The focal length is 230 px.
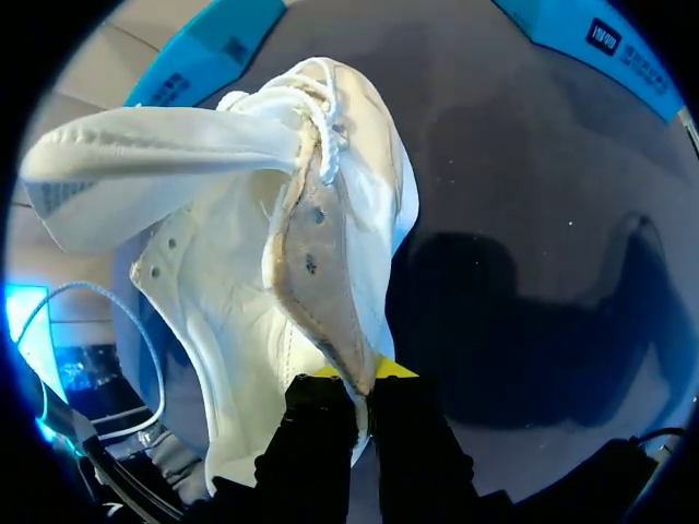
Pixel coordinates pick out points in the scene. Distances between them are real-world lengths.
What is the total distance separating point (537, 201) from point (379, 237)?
124 mm

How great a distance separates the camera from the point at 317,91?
0.281 feet

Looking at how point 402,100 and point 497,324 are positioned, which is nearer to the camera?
point 497,324

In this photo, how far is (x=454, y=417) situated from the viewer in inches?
5.27

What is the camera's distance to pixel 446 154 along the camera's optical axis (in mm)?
144

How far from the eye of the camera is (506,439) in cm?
12.0

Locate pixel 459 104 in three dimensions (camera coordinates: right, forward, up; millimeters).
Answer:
(77, 141, 134)

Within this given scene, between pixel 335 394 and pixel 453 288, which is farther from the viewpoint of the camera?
pixel 453 288

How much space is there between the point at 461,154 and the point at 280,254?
14.6 cm

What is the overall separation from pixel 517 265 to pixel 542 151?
98mm

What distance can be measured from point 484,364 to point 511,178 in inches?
5.16

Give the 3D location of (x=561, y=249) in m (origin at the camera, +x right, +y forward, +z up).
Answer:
(0.140, 0.119, 0.014)

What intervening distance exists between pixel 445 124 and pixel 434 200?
0.066 meters

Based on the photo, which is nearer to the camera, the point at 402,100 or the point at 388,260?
the point at 388,260

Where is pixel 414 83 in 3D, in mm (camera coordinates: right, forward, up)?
(44, 151, 163)

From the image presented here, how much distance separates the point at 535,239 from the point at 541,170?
2.19 inches

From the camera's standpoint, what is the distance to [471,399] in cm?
13.2

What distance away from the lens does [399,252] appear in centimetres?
15.0

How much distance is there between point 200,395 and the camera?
8.18 inches

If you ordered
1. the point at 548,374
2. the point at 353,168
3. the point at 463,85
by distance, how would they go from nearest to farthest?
the point at 353,168 → the point at 548,374 → the point at 463,85

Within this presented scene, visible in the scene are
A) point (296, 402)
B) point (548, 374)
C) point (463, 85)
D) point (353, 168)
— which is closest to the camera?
point (296, 402)

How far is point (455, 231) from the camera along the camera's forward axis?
0.141 m

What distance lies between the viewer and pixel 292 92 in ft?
0.247
